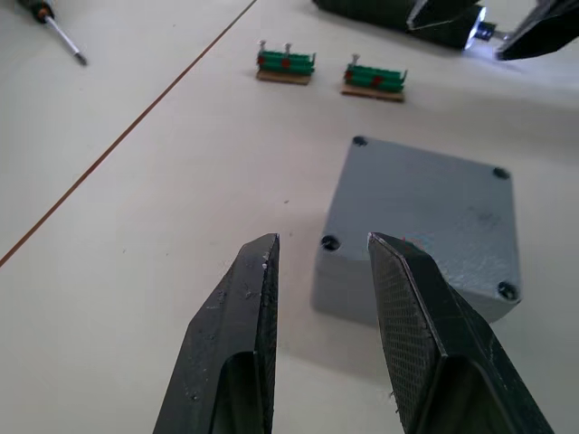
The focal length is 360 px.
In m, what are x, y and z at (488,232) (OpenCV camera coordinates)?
(0.081, 0.007, 0.147)

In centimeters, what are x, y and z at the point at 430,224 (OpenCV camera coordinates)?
(5.8, 0.4, 14.8)

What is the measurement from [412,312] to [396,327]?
0.035 feet

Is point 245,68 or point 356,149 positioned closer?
point 356,149

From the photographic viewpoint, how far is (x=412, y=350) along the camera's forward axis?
67mm

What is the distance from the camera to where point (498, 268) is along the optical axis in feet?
0.449

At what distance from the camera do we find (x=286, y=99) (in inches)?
11.32

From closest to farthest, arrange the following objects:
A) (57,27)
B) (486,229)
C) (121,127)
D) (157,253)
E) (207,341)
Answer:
1. (207,341)
2. (486,229)
3. (157,253)
4. (121,127)
5. (57,27)

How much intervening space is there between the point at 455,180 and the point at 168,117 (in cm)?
21.0

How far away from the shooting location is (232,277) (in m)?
0.074

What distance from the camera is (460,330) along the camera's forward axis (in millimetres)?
61

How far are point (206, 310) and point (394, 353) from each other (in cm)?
4.1

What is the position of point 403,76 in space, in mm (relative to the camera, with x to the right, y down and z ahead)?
(98, -121, 309)

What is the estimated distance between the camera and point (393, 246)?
85mm

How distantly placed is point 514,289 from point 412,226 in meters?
0.043

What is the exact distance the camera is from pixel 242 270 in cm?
7.5

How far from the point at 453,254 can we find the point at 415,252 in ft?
0.231

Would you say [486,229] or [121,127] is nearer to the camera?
[486,229]

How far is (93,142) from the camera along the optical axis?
0.257 m

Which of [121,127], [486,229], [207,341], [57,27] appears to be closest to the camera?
[207,341]

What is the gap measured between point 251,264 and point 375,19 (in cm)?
35.3

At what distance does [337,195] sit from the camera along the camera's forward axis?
0.156 meters
